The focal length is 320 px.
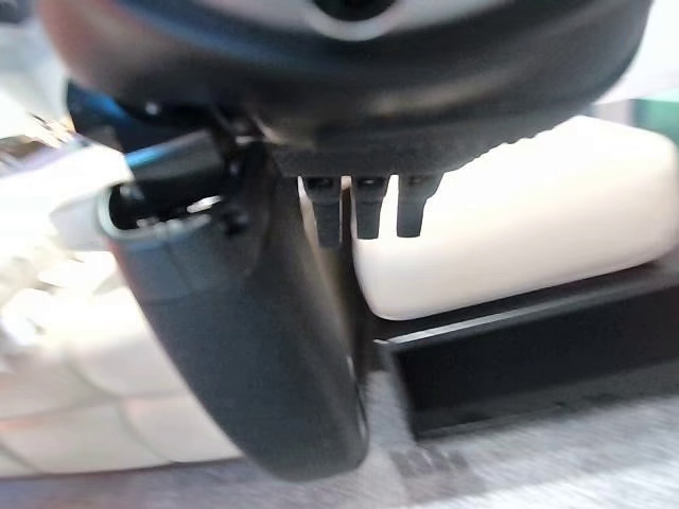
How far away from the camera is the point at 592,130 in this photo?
1.128 feet

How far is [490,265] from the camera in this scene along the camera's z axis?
13.94 inches

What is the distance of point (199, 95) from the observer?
0.162 feet

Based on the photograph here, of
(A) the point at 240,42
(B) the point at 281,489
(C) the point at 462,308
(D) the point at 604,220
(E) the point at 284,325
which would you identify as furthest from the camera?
(B) the point at 281,489

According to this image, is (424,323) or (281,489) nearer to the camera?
(424,323)

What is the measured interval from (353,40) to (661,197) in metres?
0.408

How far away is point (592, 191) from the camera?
316 mm

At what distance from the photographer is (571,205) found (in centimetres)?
32.2

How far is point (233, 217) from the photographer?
0.055 m

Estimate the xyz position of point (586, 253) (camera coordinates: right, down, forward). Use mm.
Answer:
(265, -11, 336)

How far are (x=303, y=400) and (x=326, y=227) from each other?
6.8 cm

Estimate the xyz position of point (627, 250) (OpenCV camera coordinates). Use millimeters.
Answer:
(304, -14, 330)

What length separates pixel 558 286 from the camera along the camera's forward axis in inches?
14.24

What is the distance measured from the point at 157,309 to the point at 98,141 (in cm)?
3.0

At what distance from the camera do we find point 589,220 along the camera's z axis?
0.321 m

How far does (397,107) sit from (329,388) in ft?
0.207

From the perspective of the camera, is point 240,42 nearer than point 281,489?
Yes

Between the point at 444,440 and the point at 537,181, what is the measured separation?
0.362 m

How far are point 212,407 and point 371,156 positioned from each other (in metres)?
0.066

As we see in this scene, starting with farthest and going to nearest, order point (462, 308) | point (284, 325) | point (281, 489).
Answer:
point (281, 489) → point (462, 308) → point (284, 325)

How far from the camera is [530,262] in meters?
0.347

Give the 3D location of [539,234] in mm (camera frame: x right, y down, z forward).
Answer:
(214, -31, 335)
